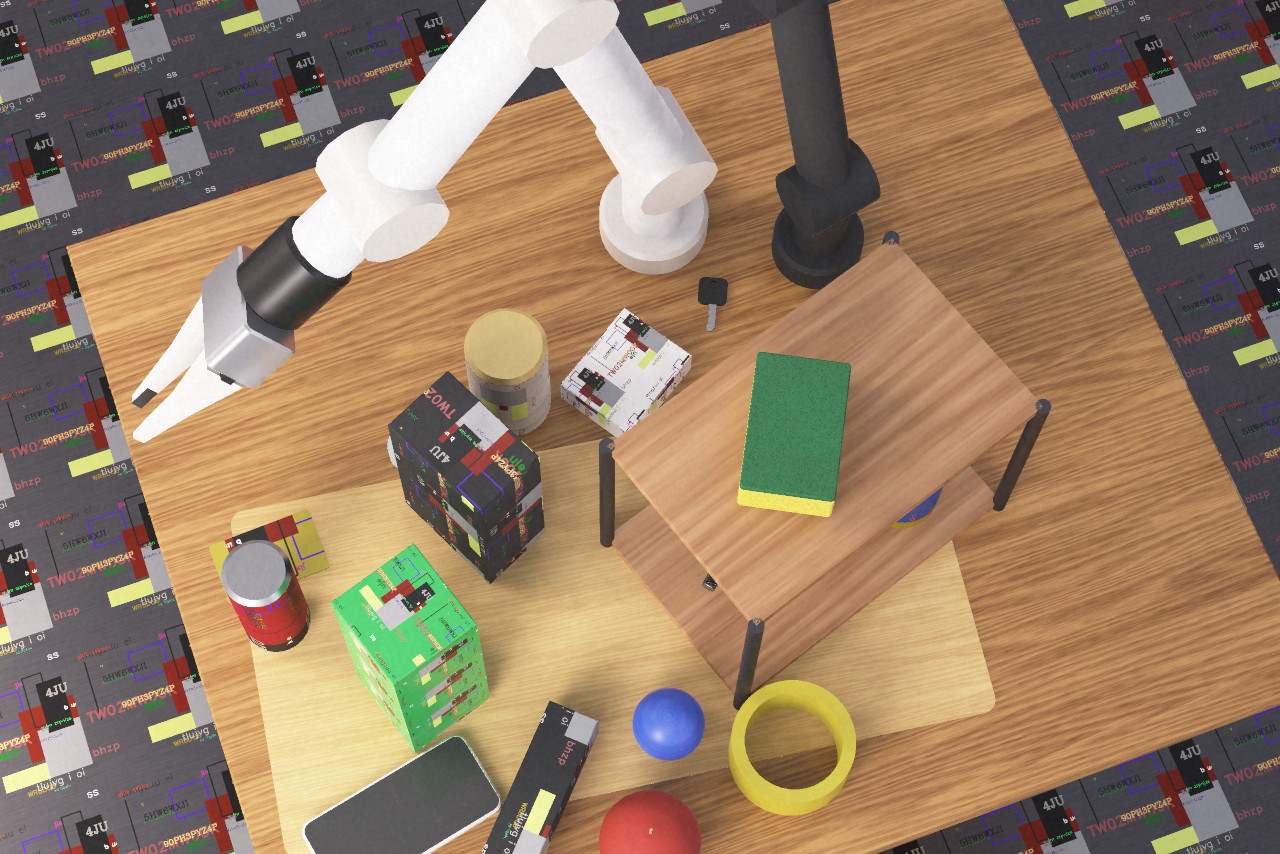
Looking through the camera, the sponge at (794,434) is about 174 centimetres away.
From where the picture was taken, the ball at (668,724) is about 187 centimetres away.
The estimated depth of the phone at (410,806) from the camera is 190 centimetres.
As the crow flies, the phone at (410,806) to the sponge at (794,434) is 44 centimetres.
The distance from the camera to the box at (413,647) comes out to 173 centimetres.
